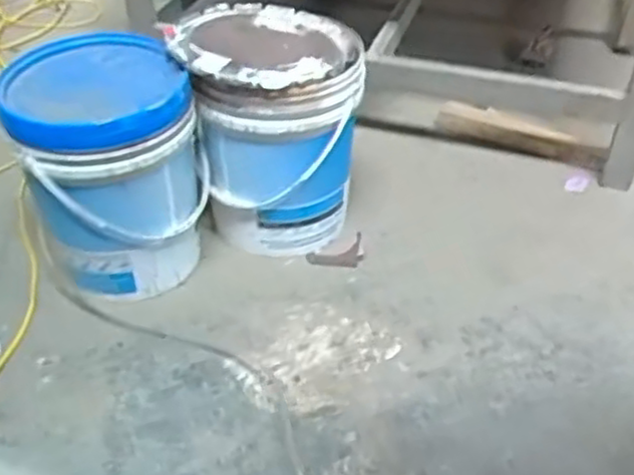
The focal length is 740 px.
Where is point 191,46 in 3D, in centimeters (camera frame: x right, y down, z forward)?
(-21.1, -32.0, 124.0)

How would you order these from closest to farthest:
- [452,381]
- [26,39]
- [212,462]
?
[212,462] < [452,381] < [26,39]

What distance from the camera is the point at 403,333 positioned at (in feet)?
4.224

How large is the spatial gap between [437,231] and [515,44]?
86.8 cm

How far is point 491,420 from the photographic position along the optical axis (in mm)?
1148

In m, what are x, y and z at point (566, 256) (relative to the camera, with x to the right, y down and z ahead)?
(0.498, 0.037, 1.485)

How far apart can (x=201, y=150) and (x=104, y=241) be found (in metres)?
0.237

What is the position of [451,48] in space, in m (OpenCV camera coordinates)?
(0.388, -0.545, 2.145)

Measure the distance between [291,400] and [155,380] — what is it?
23.0cm

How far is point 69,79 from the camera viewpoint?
49.41 inches

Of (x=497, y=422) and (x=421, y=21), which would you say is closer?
(x=497, y=422)

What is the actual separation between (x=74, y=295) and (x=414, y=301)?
61.9 centimetres

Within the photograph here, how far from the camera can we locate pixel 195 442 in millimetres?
1118

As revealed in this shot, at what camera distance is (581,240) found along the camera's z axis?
1537mm

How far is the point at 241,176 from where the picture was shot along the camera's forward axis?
132.7 cm

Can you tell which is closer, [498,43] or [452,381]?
[452,381]

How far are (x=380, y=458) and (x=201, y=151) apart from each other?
0.624 meters

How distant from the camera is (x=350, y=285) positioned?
1380 mm

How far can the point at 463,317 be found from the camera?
4.335ft

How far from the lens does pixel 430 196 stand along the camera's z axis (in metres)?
1.616

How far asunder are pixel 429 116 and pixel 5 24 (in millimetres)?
1497

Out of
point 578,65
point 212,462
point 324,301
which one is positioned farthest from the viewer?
point 578,65

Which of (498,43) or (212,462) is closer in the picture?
(212,462)
